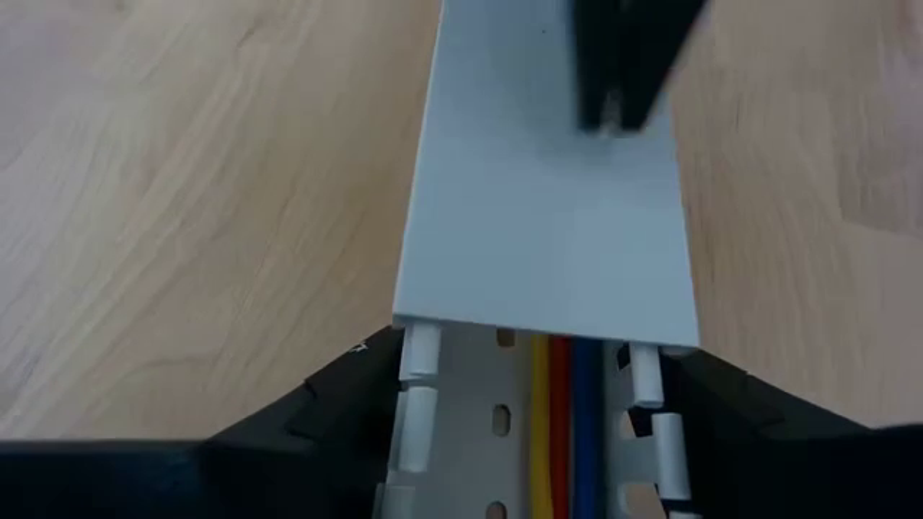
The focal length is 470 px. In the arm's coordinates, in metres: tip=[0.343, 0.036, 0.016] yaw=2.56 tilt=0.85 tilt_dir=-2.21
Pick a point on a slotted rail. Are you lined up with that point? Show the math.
Slotted rail: pixel (505, 433)
Where the gripper would land, going straight down: (508, 345)
Error right in the image ≈ 0.002 m
Error up in the image ≈ -0.017 m
Image right, in the arm's axes = (cos(yaw), sin(yaw)) = (cos(2.56), sin(2.56)) = (-0.836, 0.549)
Image up, in the arm's axes = (-sin(yaw), cos(yaw)) = (-0.549, -0.836)
Move = error right × image right + error up × image up = 0.002 × (-0.836, 0.549) + (-0.017) × (-0.549, -0.836) = (0.008, 0.015) m
Goal = tip + move = (0.343, 0.036) + (0.008, 0.015) = (0.351, 0.051) m
Distance to move = √(0.008² + 0.015²) = 0.017 m
Lined up (within 0.02 m)? 0.017 < 0.02, so yes
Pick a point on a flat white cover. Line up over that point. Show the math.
Flat white cover: pixel (548, 216)
Where the gripper would land, going straight down: (508, 345)
Error right in the image ≈ 0.002 m
Error up in the image ≈ 0.011 m
Image right, in the arm's axes = (cos(yaw), sin(yaw)) = (cos(2.56), sin(2.56)) = (-0.836, 0.549)
Image up, in the arm's axes = (-sin(yaw), cos(yaw)) = (-0.549, -0.836)
Move = error right × image right + error up × image up = 0.002 × (-0.836, 0.549) + 0.011 × (-0.549, -0.836) = (-0.008, -0.008) m
Goal = tip + move = (0.343, 0.036) + (-0.008, -0.008) = (0.335, 0.028) m
Distance to move = √((-0.008)² + (-0.008)²) = 0.011 m
Lined up already (within 0.02 m)? 0.011 < 0.02, so yes
